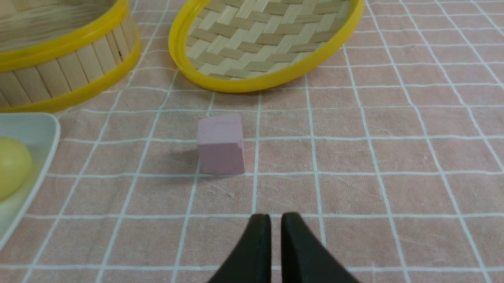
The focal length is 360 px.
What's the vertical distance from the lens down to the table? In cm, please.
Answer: 21.3
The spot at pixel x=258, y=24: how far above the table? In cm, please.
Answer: 2.3
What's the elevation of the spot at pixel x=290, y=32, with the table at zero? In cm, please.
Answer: 2.7
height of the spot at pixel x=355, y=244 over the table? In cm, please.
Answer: 0.0
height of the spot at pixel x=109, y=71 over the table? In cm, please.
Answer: 1.6
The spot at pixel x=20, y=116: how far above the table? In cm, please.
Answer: 2.2
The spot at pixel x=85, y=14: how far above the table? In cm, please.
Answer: 2.8
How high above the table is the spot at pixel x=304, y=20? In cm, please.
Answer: 3.5
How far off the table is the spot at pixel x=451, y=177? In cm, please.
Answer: 0.0
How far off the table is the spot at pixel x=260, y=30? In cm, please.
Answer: 2.1
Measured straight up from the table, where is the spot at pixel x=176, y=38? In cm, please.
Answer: 1.9
